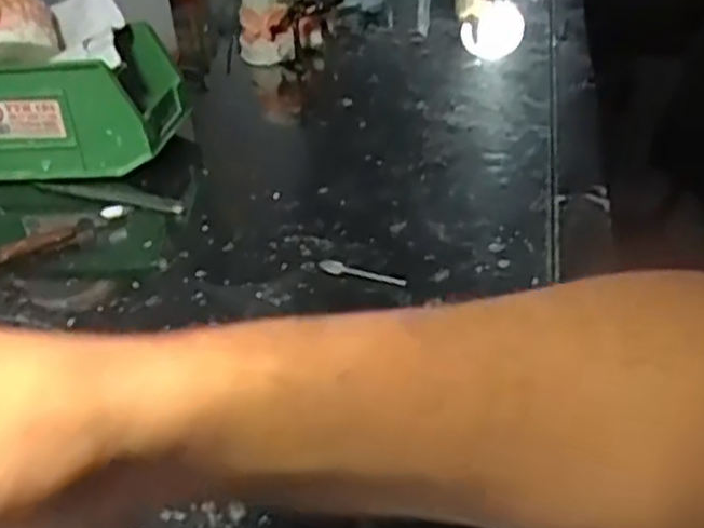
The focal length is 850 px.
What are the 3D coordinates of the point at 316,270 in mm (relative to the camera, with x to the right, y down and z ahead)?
(-20, 4, 477)

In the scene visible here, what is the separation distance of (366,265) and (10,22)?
0.323m

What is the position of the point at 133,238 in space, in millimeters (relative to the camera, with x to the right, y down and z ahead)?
(-140, -17, 541)

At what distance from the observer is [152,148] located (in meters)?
0.615

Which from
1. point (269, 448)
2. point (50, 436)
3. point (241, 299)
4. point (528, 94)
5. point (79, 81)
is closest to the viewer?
point (50, 436)

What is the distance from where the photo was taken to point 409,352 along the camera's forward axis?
0.242 metres

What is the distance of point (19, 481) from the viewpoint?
0.180m

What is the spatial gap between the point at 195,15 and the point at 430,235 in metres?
0.808

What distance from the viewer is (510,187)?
54.4cm

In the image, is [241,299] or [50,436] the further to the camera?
[241,299]

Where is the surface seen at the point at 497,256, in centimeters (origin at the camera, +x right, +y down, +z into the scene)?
(8.0, -0.4, 47.3)

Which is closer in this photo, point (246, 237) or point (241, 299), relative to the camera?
point (241, 299)

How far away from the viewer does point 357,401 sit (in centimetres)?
23.3

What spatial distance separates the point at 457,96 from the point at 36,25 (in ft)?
1.070

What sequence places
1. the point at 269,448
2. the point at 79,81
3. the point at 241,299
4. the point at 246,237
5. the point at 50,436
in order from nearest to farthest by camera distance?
the point at 50,436 → the point at 269,448 → the point at 241,299 → the point at 246,237 → the point at 79,81

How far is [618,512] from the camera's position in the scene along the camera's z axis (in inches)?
10.46

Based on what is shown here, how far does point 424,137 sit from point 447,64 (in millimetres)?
162

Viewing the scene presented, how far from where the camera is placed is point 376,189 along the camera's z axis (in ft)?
1.863

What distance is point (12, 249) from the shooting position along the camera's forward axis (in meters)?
0.512

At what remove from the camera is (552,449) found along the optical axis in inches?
10.06

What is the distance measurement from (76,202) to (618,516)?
468mm

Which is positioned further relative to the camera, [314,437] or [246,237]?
[246,237]

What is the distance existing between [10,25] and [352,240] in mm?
298
